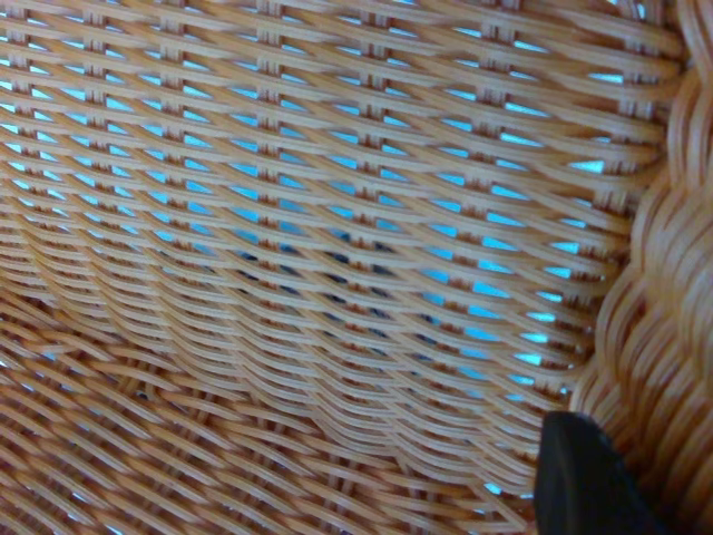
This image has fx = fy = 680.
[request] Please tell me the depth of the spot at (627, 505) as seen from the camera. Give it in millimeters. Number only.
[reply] 92
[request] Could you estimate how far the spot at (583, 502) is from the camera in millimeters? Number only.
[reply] 93
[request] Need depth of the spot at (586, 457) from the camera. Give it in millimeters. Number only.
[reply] 105
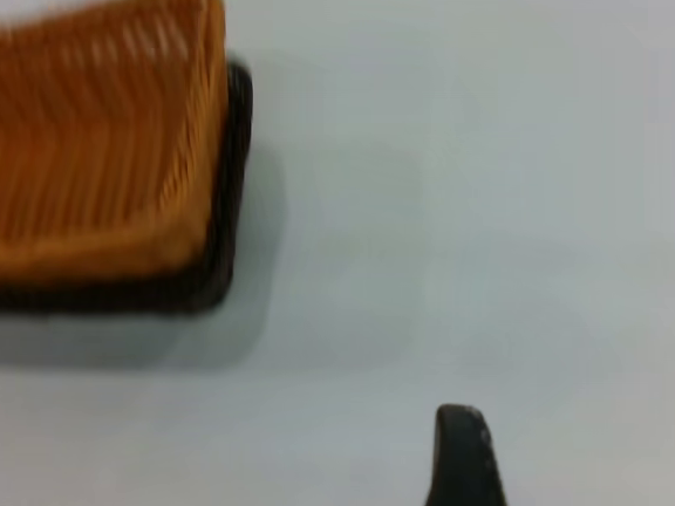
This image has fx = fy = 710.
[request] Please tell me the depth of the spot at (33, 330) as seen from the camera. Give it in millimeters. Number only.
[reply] 543
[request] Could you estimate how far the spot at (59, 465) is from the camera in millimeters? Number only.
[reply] 494
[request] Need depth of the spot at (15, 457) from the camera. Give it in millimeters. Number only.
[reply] 501
